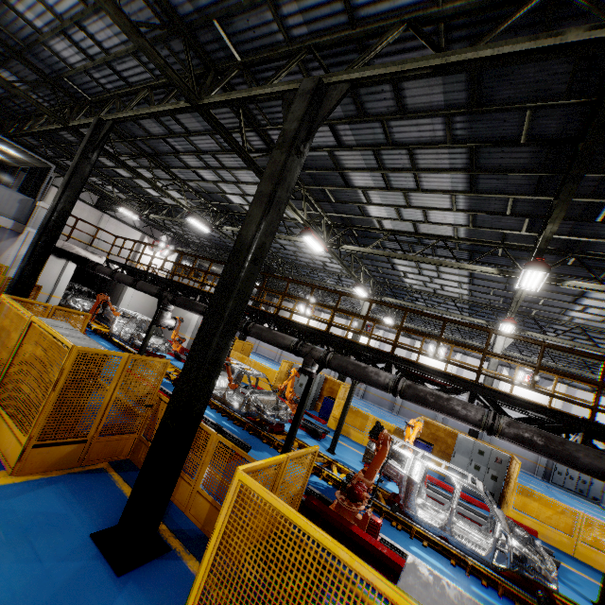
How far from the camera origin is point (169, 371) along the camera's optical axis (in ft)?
48.9

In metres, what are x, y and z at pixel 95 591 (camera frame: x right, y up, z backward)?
(-2.52, -3.50, -3.67)

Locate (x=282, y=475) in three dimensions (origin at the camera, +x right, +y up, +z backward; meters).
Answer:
(-0.26, -2.23, -3.92)

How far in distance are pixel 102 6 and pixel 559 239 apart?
1227 centimetres

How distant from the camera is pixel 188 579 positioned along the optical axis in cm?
429

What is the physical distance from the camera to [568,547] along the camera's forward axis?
1070 cm

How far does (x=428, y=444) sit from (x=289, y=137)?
1459 centimetres

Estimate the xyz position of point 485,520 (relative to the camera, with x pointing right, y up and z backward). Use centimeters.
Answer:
(611, -728, -1010)

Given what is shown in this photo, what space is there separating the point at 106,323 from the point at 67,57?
54.4 ft

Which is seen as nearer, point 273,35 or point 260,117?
point 273,35

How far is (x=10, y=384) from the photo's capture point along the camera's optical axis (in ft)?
19.3

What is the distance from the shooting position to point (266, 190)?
4992mm

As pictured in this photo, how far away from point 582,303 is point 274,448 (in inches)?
538

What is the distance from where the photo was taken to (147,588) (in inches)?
155

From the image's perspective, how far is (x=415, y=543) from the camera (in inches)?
297

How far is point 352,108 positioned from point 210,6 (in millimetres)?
3433

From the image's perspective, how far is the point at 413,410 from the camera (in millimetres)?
30578

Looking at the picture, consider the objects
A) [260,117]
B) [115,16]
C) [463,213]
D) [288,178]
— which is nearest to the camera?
[288,178]

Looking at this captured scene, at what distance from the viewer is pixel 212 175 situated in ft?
44.4

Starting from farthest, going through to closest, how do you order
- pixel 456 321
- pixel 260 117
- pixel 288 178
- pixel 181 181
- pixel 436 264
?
1. pixel 181 181
2. pixel 436 264
3. pixel 260 117
4. pixel 456 321
5. pixel 288 178

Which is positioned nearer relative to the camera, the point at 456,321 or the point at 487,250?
the point at 456,321

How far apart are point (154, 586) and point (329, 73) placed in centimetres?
823

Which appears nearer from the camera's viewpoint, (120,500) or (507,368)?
(120,500)
